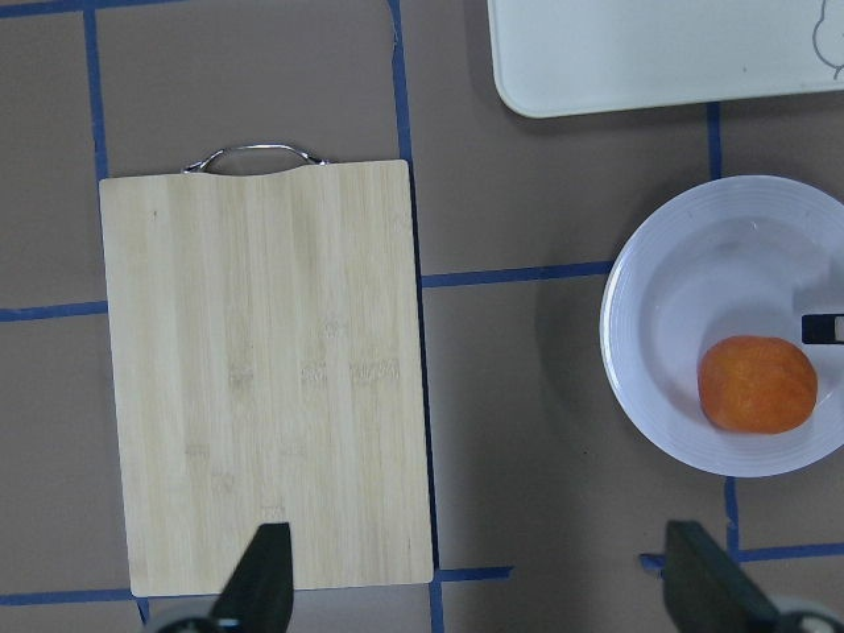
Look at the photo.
To bring the tool in line with the orange, nudge it right.
To aim the arm at the plate at (x=740, y=256), jog it 226 mm to the right and 70 mm up.
The approach-axis offset between the TCP and the plate at (x=740, y=256) is 319 mm.
Projected onto the approach axis, the distance from the fingertips to the orange comes to 255 mm.
